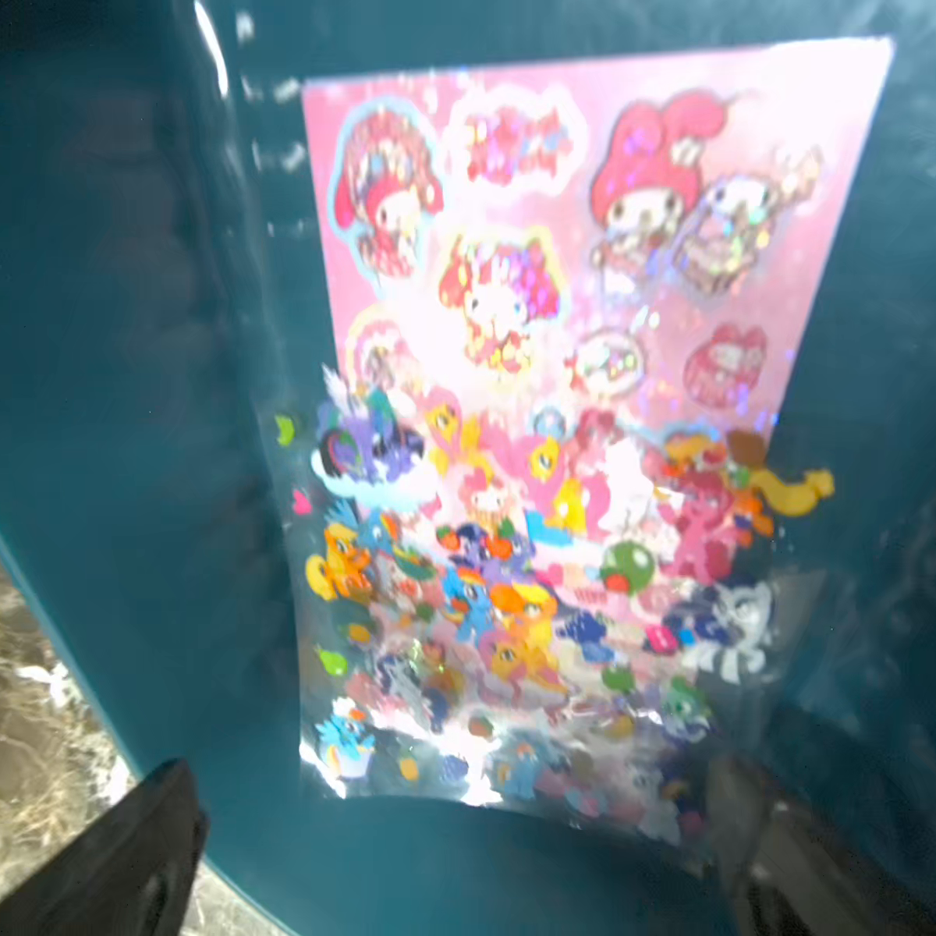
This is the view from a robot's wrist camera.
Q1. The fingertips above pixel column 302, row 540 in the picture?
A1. No.

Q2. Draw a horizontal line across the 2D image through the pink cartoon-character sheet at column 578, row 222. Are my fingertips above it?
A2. No.

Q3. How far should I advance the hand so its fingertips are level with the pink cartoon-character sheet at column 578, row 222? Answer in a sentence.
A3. Along the gripper's pointing direction, the pink cartoon-character sheet at column 578, row 222 lies ahead of the fingertips by 51 mm.

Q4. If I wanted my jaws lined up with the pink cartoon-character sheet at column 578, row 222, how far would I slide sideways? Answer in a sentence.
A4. Compared with the fingertips, the pink cartoon-character sheet at column 578, row 222 sits off to the side by 24 mm right.

